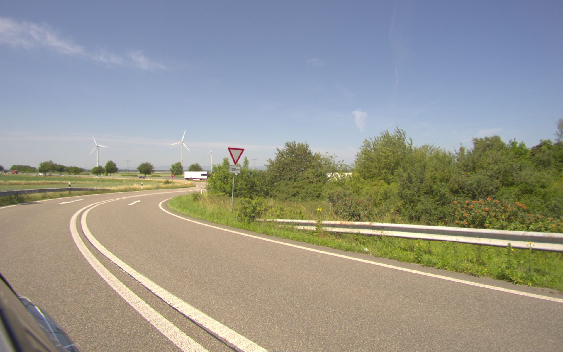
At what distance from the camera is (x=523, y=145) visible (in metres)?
54.6

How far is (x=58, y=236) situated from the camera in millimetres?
8104

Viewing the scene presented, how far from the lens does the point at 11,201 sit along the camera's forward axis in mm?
17732

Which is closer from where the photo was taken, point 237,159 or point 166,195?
point 237,159

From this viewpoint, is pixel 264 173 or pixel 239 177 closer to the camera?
pixel 239 177

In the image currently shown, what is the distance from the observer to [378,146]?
4039 cm

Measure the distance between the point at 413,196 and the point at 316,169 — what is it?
889 inches

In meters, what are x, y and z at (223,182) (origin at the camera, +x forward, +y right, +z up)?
(35.17, -6.40, -0.87)

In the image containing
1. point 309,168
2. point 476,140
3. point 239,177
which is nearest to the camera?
point 239,177

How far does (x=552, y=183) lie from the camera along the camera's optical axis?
595 inches

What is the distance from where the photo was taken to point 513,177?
52.0ft

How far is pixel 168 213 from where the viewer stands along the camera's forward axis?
15468mm

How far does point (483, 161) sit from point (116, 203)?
24.2 metres

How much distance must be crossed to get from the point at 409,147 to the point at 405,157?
174 centimetres

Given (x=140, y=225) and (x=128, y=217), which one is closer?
(x=140, y=225)

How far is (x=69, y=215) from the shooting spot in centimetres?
1329

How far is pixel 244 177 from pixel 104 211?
60.9 ft

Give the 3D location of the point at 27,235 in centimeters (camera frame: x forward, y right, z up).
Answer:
(827, -707, -166)

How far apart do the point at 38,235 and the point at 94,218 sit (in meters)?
4.34

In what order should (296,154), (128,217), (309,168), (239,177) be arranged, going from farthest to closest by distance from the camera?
(296,154), (309,168), (239,177), (128,217)

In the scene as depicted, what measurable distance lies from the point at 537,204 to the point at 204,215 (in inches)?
606

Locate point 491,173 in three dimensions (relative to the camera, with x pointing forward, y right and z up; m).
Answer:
(14.66, 10.73, 0.09)

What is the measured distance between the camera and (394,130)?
36.9 m
